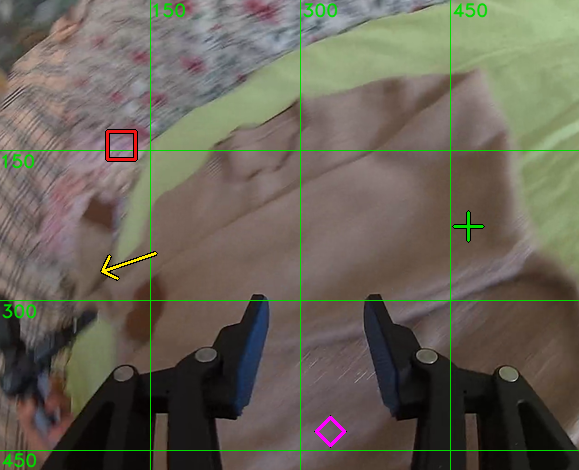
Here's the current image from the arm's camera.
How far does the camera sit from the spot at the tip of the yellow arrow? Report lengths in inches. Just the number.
20
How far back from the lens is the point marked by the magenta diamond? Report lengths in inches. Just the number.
6
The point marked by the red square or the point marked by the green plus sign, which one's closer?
point marked by the green plus sign
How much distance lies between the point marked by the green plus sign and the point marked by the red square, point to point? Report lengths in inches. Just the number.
26
